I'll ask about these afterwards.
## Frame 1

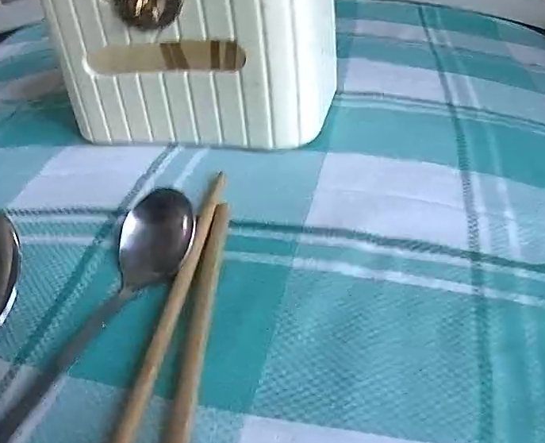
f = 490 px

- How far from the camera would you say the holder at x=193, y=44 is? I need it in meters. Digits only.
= 0.252
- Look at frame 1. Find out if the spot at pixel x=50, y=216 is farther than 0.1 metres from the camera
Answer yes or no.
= Yes.
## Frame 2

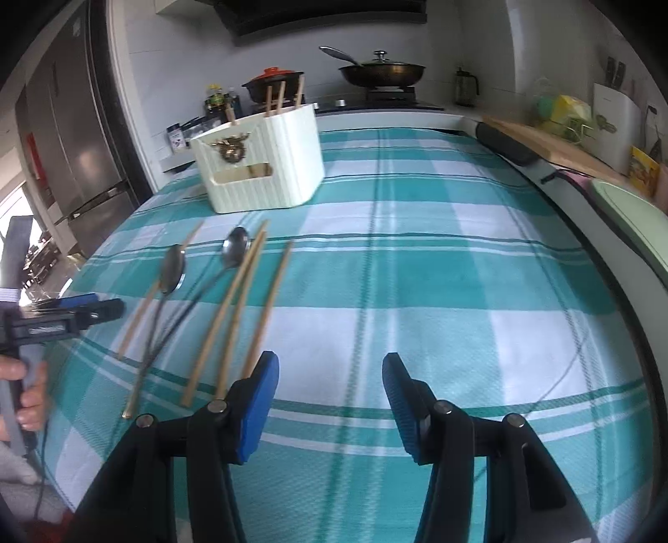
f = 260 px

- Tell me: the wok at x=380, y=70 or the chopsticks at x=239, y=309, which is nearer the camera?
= chopsticks
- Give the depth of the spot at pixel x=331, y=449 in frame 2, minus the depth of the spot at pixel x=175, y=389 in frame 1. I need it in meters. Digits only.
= -0.032
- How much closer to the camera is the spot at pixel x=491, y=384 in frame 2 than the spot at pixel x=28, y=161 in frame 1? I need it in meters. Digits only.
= 0.172
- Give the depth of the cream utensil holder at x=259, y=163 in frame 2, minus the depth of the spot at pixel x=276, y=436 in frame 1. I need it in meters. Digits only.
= 0.144
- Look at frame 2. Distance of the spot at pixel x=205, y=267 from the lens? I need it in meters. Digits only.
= 0.262
